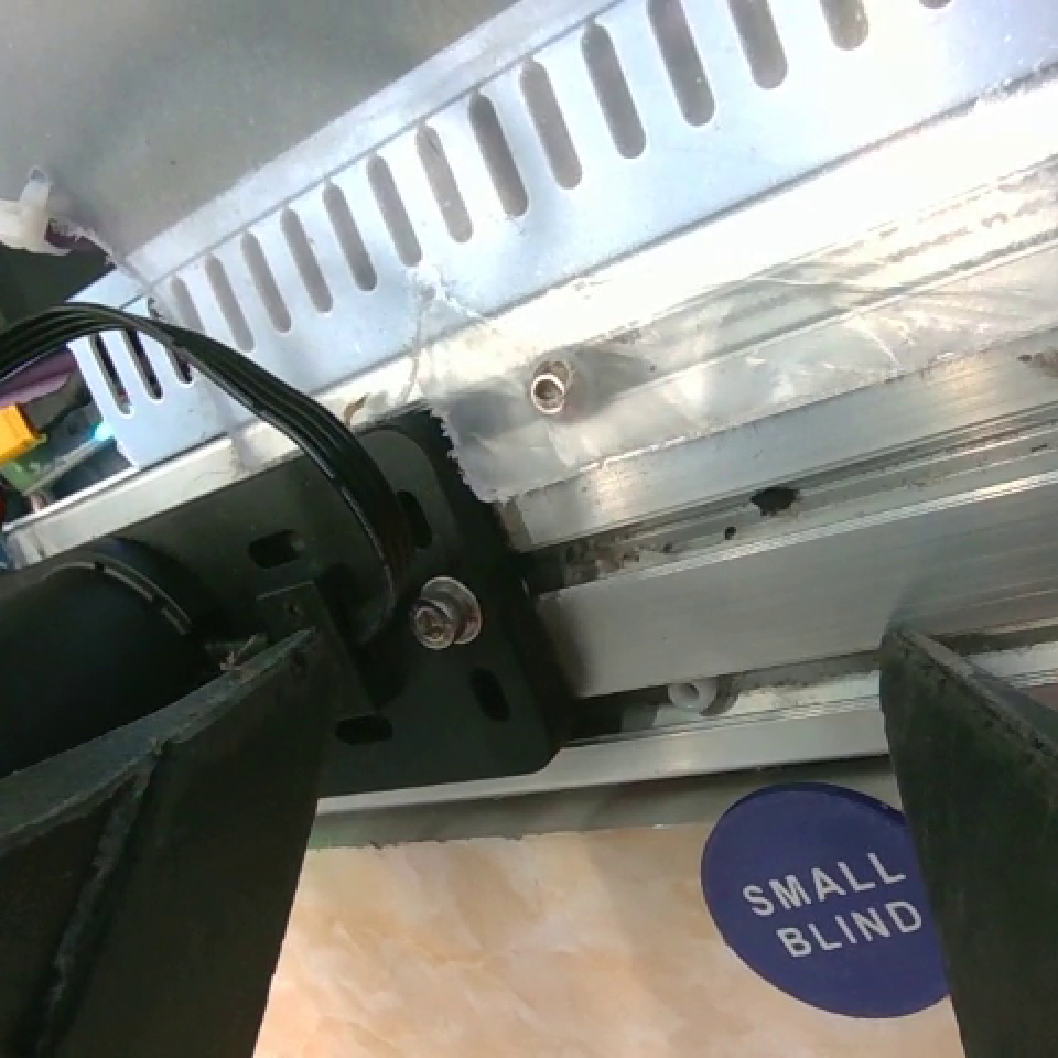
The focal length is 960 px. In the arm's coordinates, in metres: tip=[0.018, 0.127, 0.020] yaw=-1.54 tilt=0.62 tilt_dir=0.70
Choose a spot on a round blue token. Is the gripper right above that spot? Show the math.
Round blue token: at (814, 891)
Spot straight below the gripper: (649, 602)
Gap right in the image ~ 0.034 m
Gap up in the image ~ -0.048 m
Image right, in the arm's axes = (cos(yaw), sin(yaw)) = (cos(-1.54), sin(-1.54)) = (0.031, -1.000)
Image up, in the arm's axes = (-sin(yaw), cos(yaw)) = (1.000, 0.031)
Move = gap right * image right + gap up * image up = 0.034 * (0.031, -1.000) + (-0.048) * (1.000, 0.031) = (-0.047, -0.035) m
New position = tip + move = (0.018, 0.127) + (-0.047, -0.035) = (-0.029, 0.092) m
Distance to move = sqrt((-0.047)**2 + (-0.035)**2) = 0.059 m
Lined up (within 0.02 m)? 0.059 >= 0.02, so no
